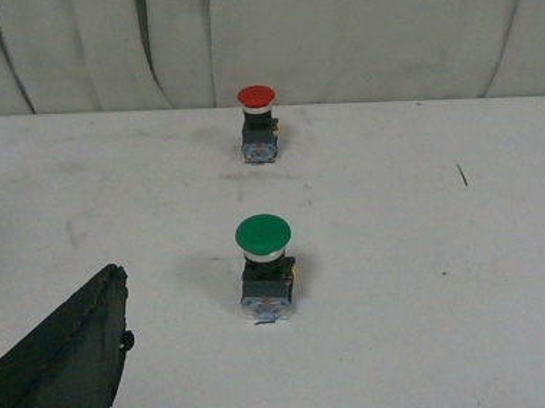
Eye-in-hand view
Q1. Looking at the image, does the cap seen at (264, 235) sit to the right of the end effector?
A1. no

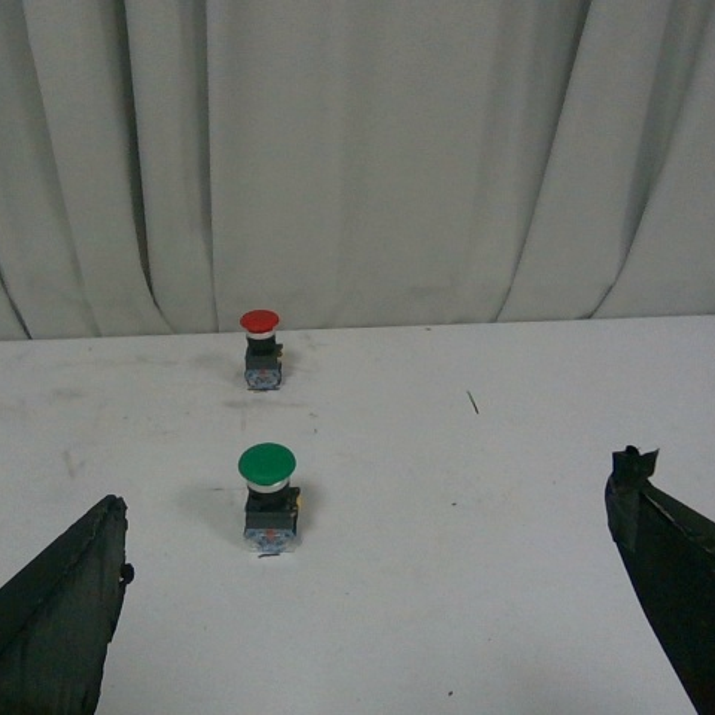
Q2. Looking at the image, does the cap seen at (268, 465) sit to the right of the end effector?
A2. no

